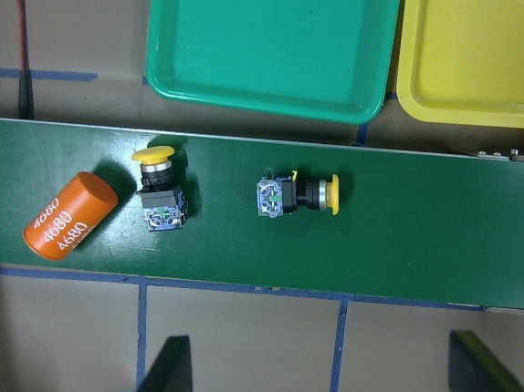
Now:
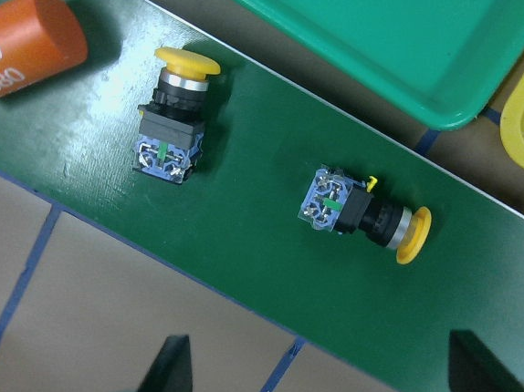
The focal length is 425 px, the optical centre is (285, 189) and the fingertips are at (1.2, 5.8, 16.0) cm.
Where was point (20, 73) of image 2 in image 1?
[83, 224]
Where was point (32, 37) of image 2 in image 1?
[85, 202]
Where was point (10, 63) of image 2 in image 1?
[77, 220]
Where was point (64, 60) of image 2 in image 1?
[106, 207]
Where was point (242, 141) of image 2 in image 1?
[208, 185]
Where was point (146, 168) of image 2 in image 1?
[157, 227]
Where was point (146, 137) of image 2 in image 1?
[148, 209]
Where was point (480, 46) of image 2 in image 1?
[367, 57]
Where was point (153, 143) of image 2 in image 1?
[154, 210]
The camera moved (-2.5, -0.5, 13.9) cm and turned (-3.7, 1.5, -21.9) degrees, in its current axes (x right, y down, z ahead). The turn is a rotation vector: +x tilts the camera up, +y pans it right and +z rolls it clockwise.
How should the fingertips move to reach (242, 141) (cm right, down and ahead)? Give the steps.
Same point in image 1: (208, 185)
Lens distortion: too large to triangulate
Estimated depth ≈ 27.8 cm
Right of the camera = (x - centre x) * depth / focal length = (242 - 285) * 27.8 / 425 = -2.8 cm
Down from the camera = (y - centre y) * depth / focal length = (141 - 189) * 27.8 / 425 = -3.1 cm
From the fingertips = (right, down, depth) - fingertips = (-2.8, -3.1, 27.8) - (1.2, 5.8, 16.0) = (-4.0, -8.9, 11.8) cm
Between the fingers? no
